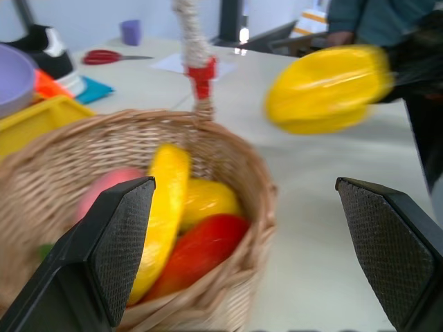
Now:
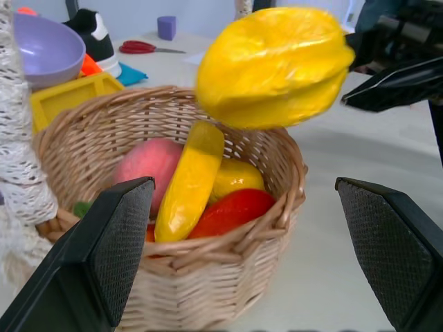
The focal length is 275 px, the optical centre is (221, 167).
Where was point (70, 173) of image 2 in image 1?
[26, 218]
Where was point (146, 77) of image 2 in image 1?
[112, 91]
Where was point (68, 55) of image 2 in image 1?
[19, 80]
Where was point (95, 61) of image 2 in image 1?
[53, 80]
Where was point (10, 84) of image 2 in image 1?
out of view
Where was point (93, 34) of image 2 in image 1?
[48, 51]
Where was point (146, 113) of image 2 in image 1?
[106, 140]
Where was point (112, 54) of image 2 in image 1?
[72, 69]
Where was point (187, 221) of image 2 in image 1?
[154, 264]
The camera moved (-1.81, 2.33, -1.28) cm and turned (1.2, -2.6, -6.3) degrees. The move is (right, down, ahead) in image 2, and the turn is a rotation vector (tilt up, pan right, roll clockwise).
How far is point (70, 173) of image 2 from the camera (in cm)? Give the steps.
Same point in image 1: (26, 218)
Lens distortion: small
With the camera's turn undone = (26, 218) rotated by (-1.2, 2.6, 6.3) degrees = (39, 202)
Parallax in x = 39 - 70 = -31 px
Pixels from centre = 39 - 221 = -182 px
Depth = (focal length * move right - pixels from centre * move ahead) / parallax = (275 * (-1.81) - (-182) * (-1.28)) / (-31) = (-497.75 - 232.96) / (-31) = -730.71 / (-31) = 23.6 cm
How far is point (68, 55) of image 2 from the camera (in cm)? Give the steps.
Same point in image 1: (19, 80)
Lens distortion: small
With the camera's turn undone = (19, 80) rotated by (-1.2, 2.6, 6.3) degrees = (49, 69)
Parallax in x = 49 - 68 = -19 px
Pixels from centre = 49 - 221 = -172 px
Depth = (focal length * move right - pixels from centre * move ahead) / parallax = (275 * (-1.81) - (-172) * (-1.28)) / (-19) = (-497.75 - 220.16) / (-19) = -717.91 / (-19) = 37.8 cm
